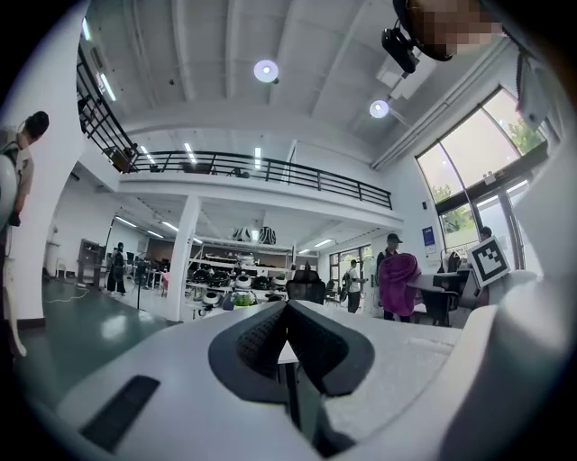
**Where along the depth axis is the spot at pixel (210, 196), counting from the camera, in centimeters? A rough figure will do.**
239 cm

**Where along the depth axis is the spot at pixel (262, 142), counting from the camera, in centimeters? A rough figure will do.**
502 cm

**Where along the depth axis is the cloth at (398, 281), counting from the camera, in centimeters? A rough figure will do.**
20 cm

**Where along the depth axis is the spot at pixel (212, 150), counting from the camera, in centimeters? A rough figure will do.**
530 cm

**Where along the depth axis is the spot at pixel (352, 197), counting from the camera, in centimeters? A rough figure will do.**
338 cm

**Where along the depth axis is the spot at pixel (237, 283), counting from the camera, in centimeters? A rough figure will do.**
224 cm

